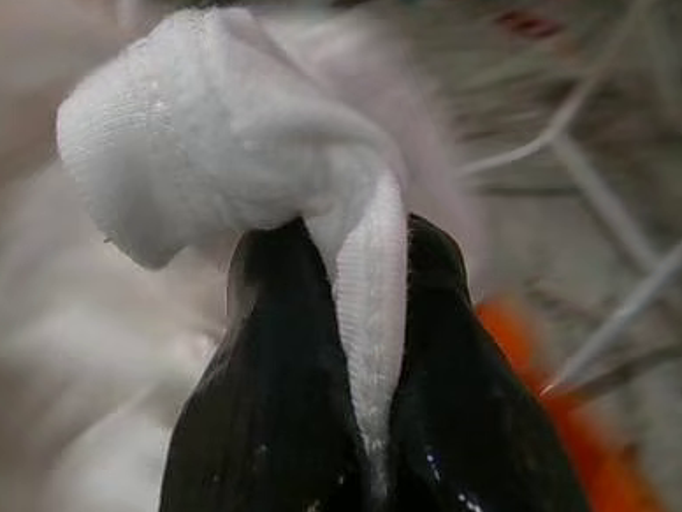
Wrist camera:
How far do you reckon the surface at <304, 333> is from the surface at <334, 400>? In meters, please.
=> That's roughly 0.007 m.
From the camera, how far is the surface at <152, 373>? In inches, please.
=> Depth: 4.2 in.
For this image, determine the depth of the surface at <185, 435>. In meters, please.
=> It's 0.063 m away.
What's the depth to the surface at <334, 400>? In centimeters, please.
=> Close to 6.1 cm.
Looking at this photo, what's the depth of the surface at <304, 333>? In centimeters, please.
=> Depth: 6.4 cm.
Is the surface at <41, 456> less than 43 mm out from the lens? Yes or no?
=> no
